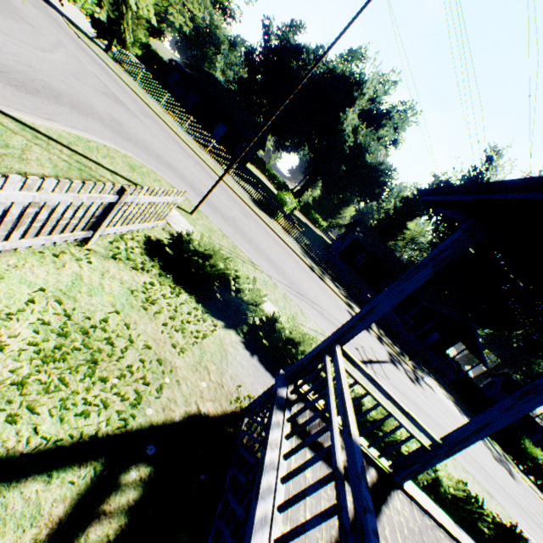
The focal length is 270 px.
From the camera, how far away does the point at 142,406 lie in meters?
3.40

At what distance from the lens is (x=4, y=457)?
227 centimetres

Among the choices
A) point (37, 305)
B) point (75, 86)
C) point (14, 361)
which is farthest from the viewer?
point (75, 86)

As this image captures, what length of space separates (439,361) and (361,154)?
87.2 ft

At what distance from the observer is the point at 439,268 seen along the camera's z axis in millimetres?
3576

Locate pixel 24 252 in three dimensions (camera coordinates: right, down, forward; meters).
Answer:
(-3.41, -0.26, 3.75)

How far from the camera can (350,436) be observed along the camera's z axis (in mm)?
2400

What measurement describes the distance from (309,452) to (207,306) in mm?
3616

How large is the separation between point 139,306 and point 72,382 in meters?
1.70

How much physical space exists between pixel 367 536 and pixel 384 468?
11.6ft

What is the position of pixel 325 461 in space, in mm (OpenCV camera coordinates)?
(729, 2565, 3672)

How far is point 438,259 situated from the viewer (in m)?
3.55

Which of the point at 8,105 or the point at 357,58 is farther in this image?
the point at 357,58

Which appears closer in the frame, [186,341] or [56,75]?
[186,341]

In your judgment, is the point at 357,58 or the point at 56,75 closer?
the point at 56,75

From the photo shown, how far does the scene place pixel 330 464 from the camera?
3701 mm

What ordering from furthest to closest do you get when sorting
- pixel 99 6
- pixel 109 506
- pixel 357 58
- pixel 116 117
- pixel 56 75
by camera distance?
pixel 357 58
pixel 99 6
pixel 116 117
pixel 56 75
pixel 109 506

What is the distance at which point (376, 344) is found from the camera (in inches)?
689

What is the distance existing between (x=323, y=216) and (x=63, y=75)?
221ft

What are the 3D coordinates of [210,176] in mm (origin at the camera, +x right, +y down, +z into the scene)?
(-3781, -5896, 16922)

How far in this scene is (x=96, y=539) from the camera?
7.62 feet

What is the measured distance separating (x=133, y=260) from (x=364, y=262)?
112 ft

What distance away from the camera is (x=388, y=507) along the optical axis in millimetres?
3963
